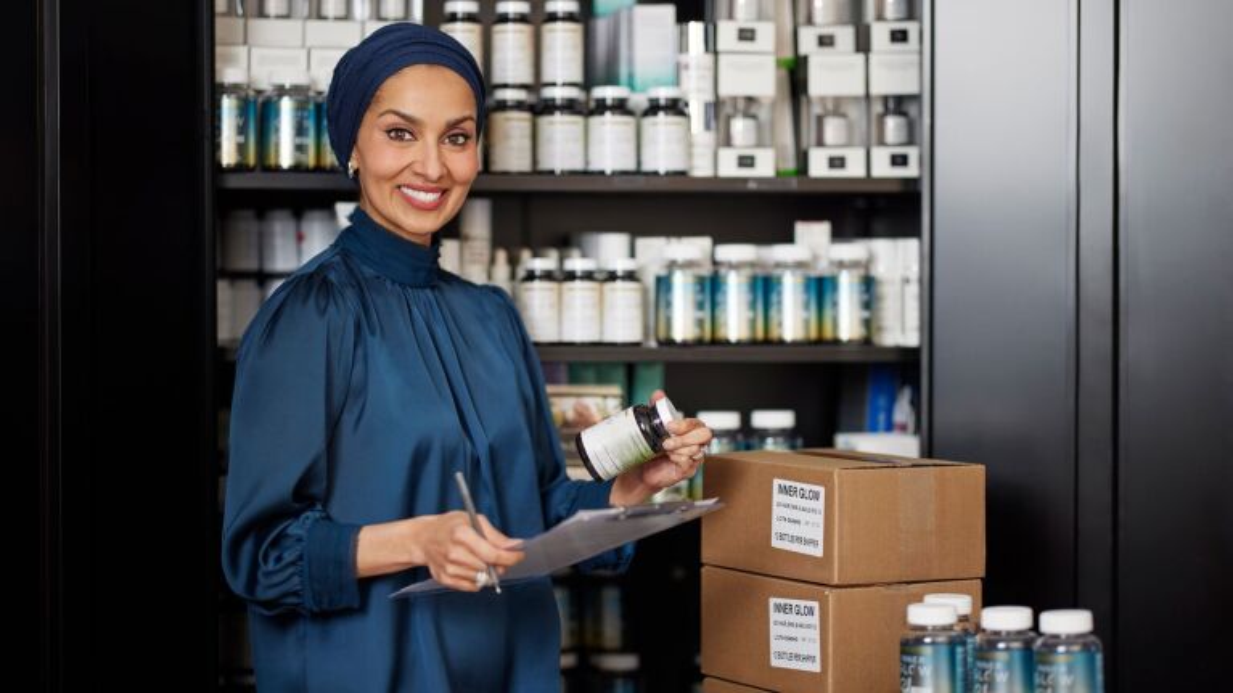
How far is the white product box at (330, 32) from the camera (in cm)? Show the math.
Edge pixels: (304, 33), (363, 35)
Real span ≈ 12.3 cm
Apparent span = √((363 - 304)² + (35 - 33)²) = 59 px
Focal length ≈ 1510 px
Depth = focal length × real span / apparent span = 1510 × 12.3 / 59 = 314.8 cm
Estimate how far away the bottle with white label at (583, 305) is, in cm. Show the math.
Edge pixels: (580, 257), (580, 343)
Real span ≈ 18.4 cm
Apparent span = 343 - 257 = 86 px
Depth = focal length × real span / apparent span = 1510 × 18.4 / 86 = 323.1 cm
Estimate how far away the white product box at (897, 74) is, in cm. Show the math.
Edge pixels: (868, 74), (921, 74)
Real span ≈ 11.3 cm
Apparent span = 921 - 868 = 53 px
Depth = focal length × real span / apparent span = 1510 × 11.3 / 53 = 321.9 cm
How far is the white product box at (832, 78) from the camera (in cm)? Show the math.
Edge pixels: (806, 75), (866, 75)
Real span ≈ 13.0 cm
Apparent span = 866 - 806 = 60 px
Depth = focal length × real span / apparent span = 1510 × 13.0 / 60 = 327.2 cm
